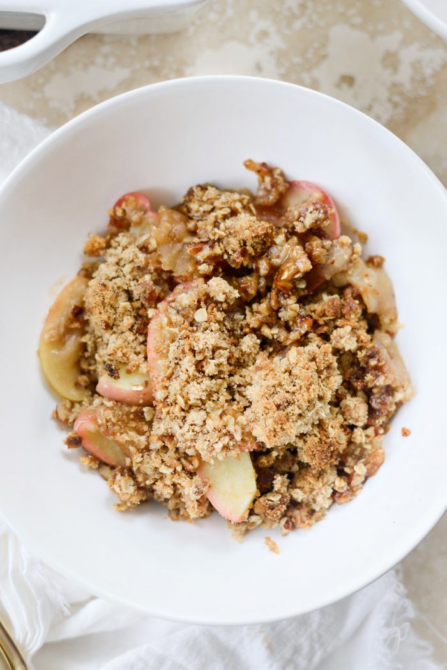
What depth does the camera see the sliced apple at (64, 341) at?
0.342 m
